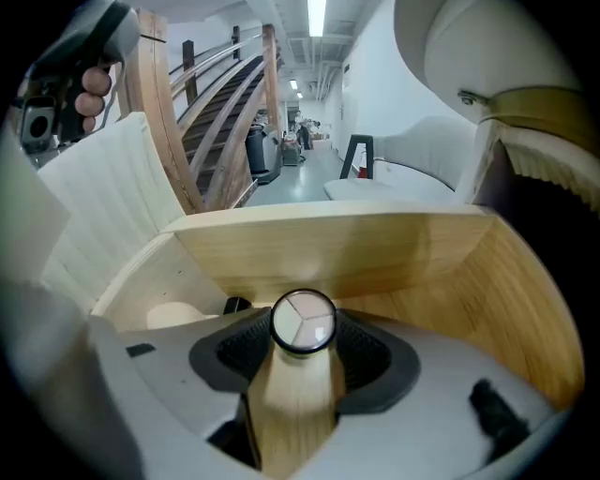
Give the depth of the surface at (269,314) relative to the camera.
1. 5.6 inches 2. 3.7 inches 3. 8.5 inches
Answer:
2
For the surface at (398,232) and the surface at (233,156), whose distance to the camera is larger?
1. the surface at (233,156) 2. the surface at (398,232)
Answer:
1
Compare the depth of the surface at (409,154) and the surface at (242,256). Which is farther?
1. the surface at (242,256) 2. the surface at (409,154)
Answer:
2
Estimate the distance from the camera to the surface at (307,156).
1. 57.5 inches 2. 118.5 inches
Answer:
2
From where this photo was taken, how far away is the surface at (323,142)?
1. 14.2 inches 2. 146.6 inches 3. 30.9 inches 4. 67.3 inches
Answer:
2
I want to know how far the surface at (307,156) is from the surface at (398,232).
1. 138.5 inches 2. 86.8 inches
Answer:
1
Work out how far the surface at (242,256) is from the surface at (233,156).
1. 156.4 inches 2. 54.4 inches 3. 110.0 inches 4. 77.3 inches
Answer:
2
